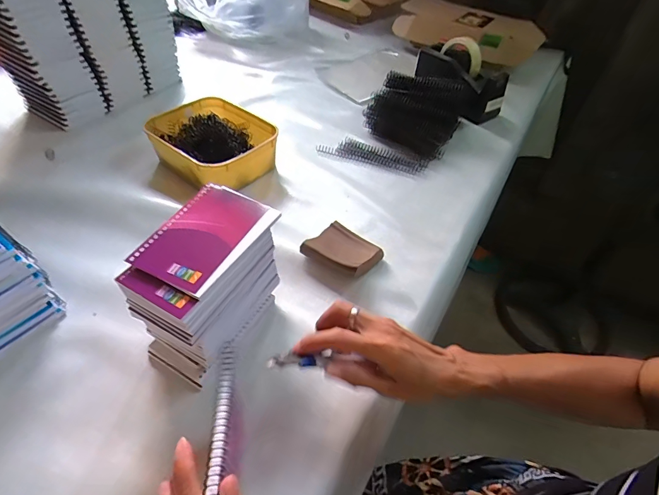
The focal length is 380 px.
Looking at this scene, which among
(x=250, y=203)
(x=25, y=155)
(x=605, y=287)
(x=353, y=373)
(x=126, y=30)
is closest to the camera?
(x=353, y=373)

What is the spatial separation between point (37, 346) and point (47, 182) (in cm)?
30.5

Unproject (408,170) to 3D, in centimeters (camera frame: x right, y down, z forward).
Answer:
(14.4, -13.9, 68.3)

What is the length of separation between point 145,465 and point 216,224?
0.766 ft

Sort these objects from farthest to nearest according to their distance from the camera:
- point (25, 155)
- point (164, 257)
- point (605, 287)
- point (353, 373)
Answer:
point (605, 287) → point (25, 155) → point (164, 257) → point (353, 373)

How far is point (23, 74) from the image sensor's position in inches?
26.41

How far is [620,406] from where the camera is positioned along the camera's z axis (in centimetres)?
34.6

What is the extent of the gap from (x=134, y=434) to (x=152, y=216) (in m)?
0.307

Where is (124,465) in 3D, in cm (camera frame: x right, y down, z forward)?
(-18.8, 20.0, 34.4)

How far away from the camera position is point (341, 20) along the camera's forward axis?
1233mm

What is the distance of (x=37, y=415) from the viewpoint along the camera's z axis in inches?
14.64

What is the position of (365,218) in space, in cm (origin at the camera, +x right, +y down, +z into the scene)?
(5.6, -4.5, 59.3)

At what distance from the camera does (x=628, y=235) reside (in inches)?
43.79

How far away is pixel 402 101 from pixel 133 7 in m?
0.559

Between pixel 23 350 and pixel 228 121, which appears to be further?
pixel 228 121

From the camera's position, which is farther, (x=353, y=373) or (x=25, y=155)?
(x=25, y=155)

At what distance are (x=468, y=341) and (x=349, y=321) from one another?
1.344 meters

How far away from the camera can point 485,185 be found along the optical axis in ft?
2.267

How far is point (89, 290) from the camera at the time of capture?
0.476 metres

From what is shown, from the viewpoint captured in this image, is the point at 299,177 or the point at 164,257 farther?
the point at 299,177

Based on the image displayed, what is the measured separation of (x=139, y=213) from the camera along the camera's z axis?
0.561 m

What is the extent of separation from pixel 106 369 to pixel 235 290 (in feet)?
0.578

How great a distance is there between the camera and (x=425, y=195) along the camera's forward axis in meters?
0.643
